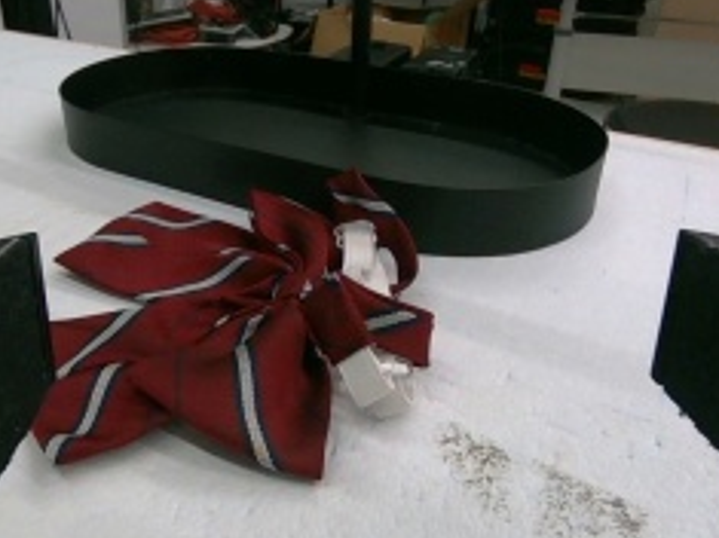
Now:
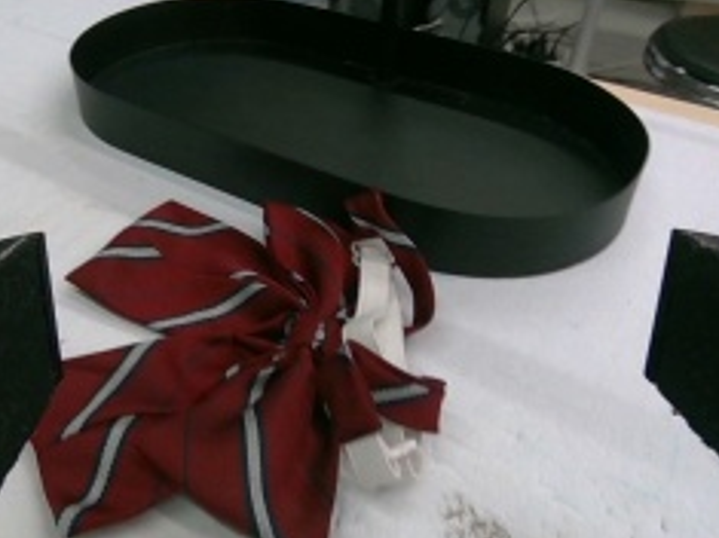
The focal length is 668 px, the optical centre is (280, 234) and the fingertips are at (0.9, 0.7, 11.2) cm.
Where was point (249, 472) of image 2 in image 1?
[242, 397]
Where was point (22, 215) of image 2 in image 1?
[12, 219]
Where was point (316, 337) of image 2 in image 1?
[304, 289]
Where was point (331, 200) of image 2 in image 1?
[313, 189]
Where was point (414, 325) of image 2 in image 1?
[399, 283]
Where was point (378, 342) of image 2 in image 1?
[366, 283]
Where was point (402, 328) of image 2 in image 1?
[388, 282]
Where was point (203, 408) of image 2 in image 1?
[194, 349]
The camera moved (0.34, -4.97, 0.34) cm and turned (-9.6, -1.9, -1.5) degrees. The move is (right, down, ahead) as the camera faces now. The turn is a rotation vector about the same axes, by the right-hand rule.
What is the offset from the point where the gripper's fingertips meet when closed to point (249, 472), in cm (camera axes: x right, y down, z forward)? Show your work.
Match in image 1: (242, 397)
Lens distortion: small
With the camera's turn undone = (242, 397) rotated by (9.6, 1.9, 1.5) degrees = (262, 281)
Disparity in y = 281 - 472 = -191 px
Pixels from centre = 281 - 234 = 47 px
Depth = (focal length × move down - pixels from centre × move ahead) / disparity = (668 × (-4.97) - 47 × 0.34) / (-191) = (-3319.96 - 15.98) / (-191) = -3335.94 / (-191) = 17.5 cm
Right of the camera = (x - centre x) × depth / focal length = (249 - 280) × 17.5 / 668 = -0.8 cm
Down from the camera = (y - centre y) × depth / focal length = (472 - 234) × 17.5 / 668 = 6.2 cm
Offset = (right, down, depth) - fingertips = (-0.8, 6.2, 17.5) - (0.9, 0.7, 11.2) = (-1.7, 5.5, 6.3) cm
Between the fingers? no
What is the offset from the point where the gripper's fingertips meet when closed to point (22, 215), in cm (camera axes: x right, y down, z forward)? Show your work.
Match in image 1: (12, 219)
Lens distortion: small
With the camera's turn undone = (12, 219) rotated by (9.6, 1.9, 1.5) degrees = (35, 100)
Disparity in y = 100 - 215 = -115 px
Pixels from centre = 100 - 234 = -134 px
Depth = (focal length × move down - pixels from centre × move ahead) / disparity = (668 × (-4.97) - (-134) × 0.34) / (-115) = (-3319.96 - (-45.56)) / (-115) = -3274.4 / (-115) = 28.5 cm
Right of the camera = (x - centre x) × depth / focal length = (22 - 280) × 28.5 / 668 = -11.0 cm
Down from the camera = (y - centre y) × depth / focal length = (215 - 234) × 28.5 / 668 = -0.8 cm
Offset = (right, down, depth) - fingertips = (-11.0, -0.8, 28.5) - (0.9, 0.7, 11.2) = (-11.9, -1.5, 17.3) cm
Between the fingers? no
